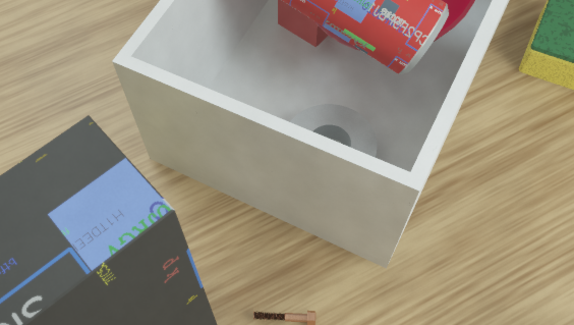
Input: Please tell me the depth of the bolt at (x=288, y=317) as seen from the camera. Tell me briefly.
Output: The scene depth at the bolt at (x=288, y=317) is 40.8 cm.
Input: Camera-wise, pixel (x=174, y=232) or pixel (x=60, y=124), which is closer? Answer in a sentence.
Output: When pixel (x=174, y=232) and pixel (x=60, y=124) are compared by distance to the camera, the closer is pixel (x=174, y=232).
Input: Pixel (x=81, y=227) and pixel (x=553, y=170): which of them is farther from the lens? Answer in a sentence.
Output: Comparing pixel (x=553, y=170) and pixel (x=81, y=227), the more distant object is pixel (x=553, y=170).
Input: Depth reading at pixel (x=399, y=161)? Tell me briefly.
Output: The distance from the camera to pixel (x=399, y=161) is 47.4 cm.
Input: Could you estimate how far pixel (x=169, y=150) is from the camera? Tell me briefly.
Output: The camera is separated from pixel (x=169, y=150) by 44.5 cm.
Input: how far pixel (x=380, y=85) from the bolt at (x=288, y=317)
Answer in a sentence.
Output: A string stretched from pixel (x=380, y=85) to the bolt at (x=288, y=317) would measure 21.0 cm.
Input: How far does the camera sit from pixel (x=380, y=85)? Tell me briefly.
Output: Pixel (x=380, y=85) lies at roughly 50.9 cm from the camera.
